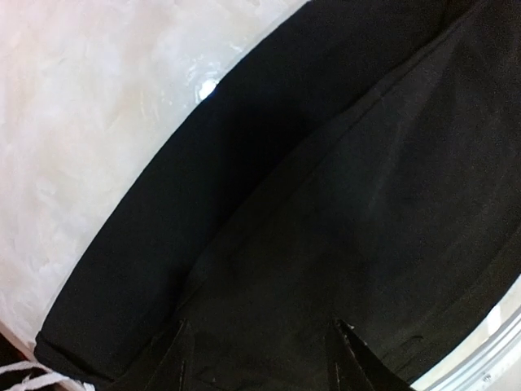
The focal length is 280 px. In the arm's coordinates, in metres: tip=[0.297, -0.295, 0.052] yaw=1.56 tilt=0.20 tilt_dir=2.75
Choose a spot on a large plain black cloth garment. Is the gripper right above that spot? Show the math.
Large plain black cloth garment: pixel (343, 179)
Where the gripper would land: (252, 272)
Error right in the image ≈ 0.043 m
Error up in the image ≈ 0.048 m
Image right, in the arm's axes = (cos(yaw), sin(yaw)) = (cos(1.56), sin(1.56)) = (0.011, 1.000)
Image up, in the arm's axes = (-sin(yaw), cos(yaw)) = (-1.000, 0.011)
Move = error right × image right + error up × image up = 0.043 × (0.011, 1.000) + 0.048 × (-1.000, 0.011) = (-0.048, 0.044) m
Goal = tip + move = (0.297, -0.295) + (-0.048, 0.044) = (0.249, -0.251) m
Distance to move = √((-0.048)² + 0.044²) = 0.065 m
Lined up (within 0.02 m)? 0.065 ≥ 0.02, so no
